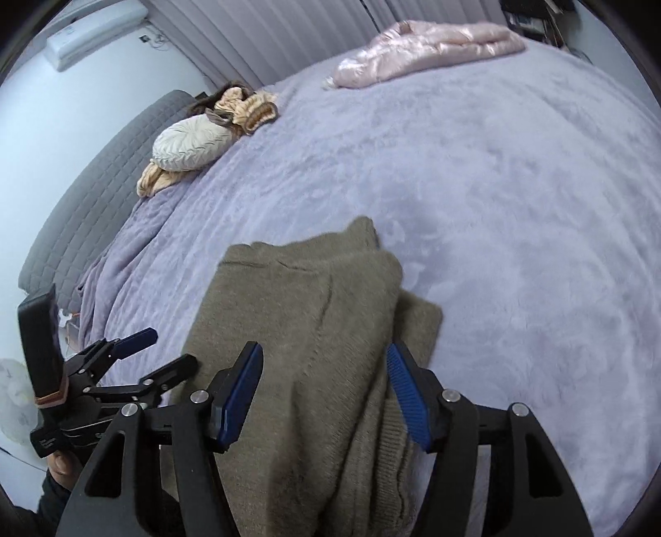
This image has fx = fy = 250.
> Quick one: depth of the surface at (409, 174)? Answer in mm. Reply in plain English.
The distance between the lens and the surface at (409, 174) is 264 millimeters.
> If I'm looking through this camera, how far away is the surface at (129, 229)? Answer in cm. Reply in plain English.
The surface at (129, 229) has a depth from the camera of 80.9 centimeters.
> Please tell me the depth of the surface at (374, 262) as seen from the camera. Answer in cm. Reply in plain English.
The distance from the camera to the surface at (374, 262) is 18.2 centimeters.
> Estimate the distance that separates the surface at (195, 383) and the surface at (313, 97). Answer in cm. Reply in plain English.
The surface at (195, 383) and the surface at (313, 97) sit about 79.2 centimeters from each other.
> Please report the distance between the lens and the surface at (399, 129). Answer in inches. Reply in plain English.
The surface at (399, 129) is at a depth of 12.6 inches.
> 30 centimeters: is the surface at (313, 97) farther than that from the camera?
yep
